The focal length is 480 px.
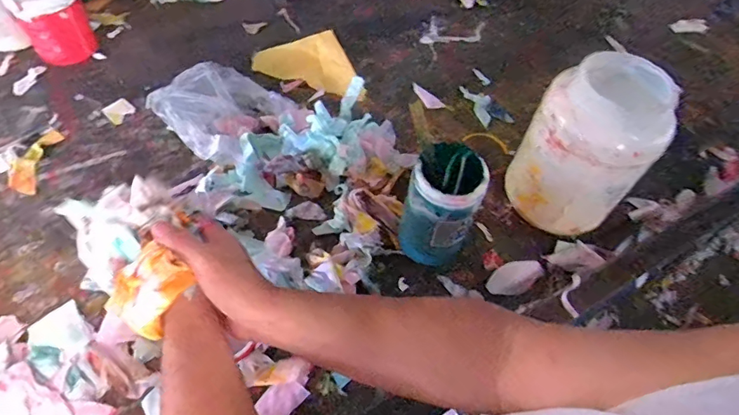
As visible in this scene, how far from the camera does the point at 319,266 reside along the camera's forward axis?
64.1 cm

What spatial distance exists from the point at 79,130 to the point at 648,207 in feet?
3.095

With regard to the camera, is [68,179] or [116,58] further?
[116,58]

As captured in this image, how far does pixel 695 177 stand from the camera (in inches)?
33.55

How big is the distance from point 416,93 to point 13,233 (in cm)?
68.0

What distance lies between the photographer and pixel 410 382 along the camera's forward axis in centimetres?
44.8

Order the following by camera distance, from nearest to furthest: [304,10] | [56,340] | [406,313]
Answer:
[406,313] < [56,340] < [304,10]

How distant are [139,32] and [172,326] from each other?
731 mm

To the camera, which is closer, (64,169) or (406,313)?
(406,313)

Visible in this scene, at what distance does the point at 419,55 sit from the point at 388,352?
683 millimetres

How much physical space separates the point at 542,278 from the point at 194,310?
1.576ft

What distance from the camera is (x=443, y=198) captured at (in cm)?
57.2

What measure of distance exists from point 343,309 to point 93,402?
1.079ft

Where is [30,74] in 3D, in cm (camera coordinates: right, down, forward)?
(-60.2, -23.6, 84.7)

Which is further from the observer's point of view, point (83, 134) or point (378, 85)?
point (378, 85)

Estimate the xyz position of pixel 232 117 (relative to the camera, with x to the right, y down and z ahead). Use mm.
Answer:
(-226, -148, 787)

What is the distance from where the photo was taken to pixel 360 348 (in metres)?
0.451

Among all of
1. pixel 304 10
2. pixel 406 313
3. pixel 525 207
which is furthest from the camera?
pixel 304 10

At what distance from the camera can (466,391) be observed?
1.433ft

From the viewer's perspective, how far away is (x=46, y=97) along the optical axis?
83.3cm

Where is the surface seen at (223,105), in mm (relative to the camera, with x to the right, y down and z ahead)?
(-243, -170, 795)

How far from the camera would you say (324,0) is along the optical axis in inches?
42.17

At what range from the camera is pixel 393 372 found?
44.9 centimetres
